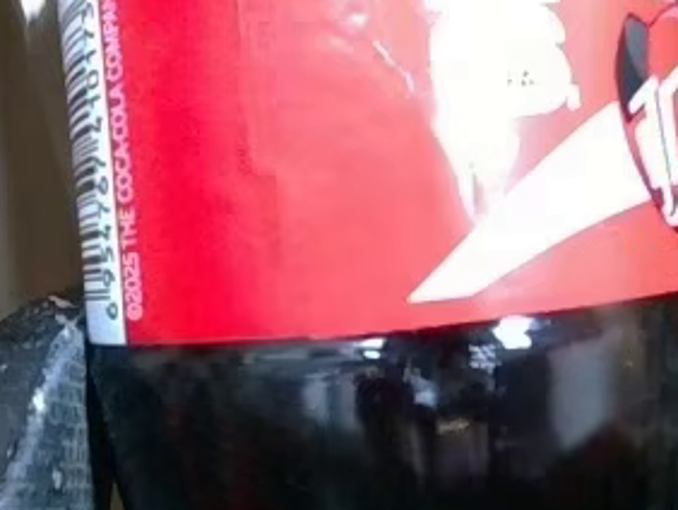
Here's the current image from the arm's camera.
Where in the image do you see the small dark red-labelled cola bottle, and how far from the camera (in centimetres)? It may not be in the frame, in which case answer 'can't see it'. column 388, row 121, 6.8 centimetres
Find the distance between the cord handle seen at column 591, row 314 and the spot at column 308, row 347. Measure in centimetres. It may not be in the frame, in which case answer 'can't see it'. can't see it
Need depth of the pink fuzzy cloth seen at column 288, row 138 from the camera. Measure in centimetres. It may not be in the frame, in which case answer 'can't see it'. can't see it
